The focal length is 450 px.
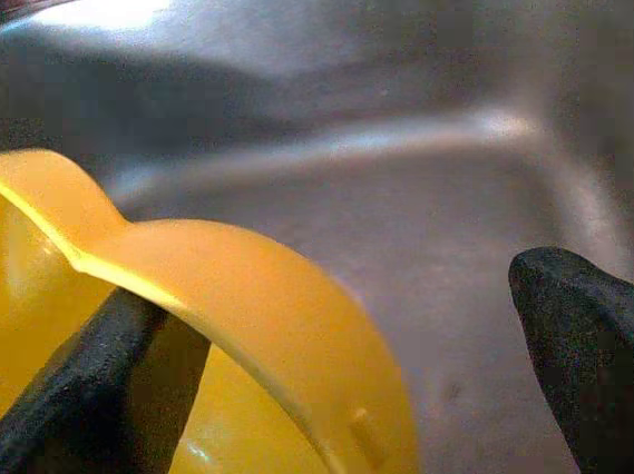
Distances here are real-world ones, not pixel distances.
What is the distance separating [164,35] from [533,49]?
207 millimetres

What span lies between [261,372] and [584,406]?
5.4 cm

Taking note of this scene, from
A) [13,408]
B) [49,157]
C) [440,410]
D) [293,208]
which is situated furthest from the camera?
[293,208]

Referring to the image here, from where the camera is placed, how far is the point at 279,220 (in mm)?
314

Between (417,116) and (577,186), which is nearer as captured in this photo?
(577,186)

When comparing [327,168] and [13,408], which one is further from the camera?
[327,168]

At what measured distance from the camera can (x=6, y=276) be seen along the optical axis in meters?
0.125

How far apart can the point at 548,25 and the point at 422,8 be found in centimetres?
6.4

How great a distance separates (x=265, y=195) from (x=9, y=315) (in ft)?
0.702

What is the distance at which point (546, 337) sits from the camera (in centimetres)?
8.4

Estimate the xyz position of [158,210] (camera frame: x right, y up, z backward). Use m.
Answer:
(-0.118, 0.020, -0.339)

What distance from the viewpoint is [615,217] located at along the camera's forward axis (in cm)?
21.8

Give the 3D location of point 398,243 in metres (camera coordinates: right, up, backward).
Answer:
(0.051, -0.004, -0.283)

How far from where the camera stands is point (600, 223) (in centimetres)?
22.8

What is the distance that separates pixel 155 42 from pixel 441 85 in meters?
0.174

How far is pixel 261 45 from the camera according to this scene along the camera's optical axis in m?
0.264

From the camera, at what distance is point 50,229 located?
71mm

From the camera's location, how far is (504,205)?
27.5 centimetres

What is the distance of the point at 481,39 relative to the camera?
24.3 centimetres

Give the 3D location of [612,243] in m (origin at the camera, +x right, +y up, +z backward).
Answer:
(0.147, -0.003, -0.219)

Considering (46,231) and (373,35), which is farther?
(373,35)

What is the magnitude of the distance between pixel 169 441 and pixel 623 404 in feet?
0.233

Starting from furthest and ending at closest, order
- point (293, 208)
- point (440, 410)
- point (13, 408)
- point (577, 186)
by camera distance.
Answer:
point (293, 208) > point (577, 186) > point (440, 410) > point (13, 408)
